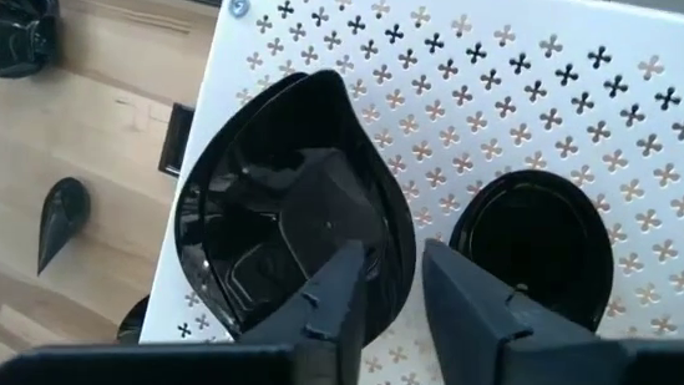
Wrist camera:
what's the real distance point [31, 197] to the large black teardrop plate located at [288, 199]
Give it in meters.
approximately 0.423 m
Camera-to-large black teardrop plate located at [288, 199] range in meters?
approximately 0.150 m
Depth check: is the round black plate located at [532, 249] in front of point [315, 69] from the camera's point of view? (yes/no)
yes
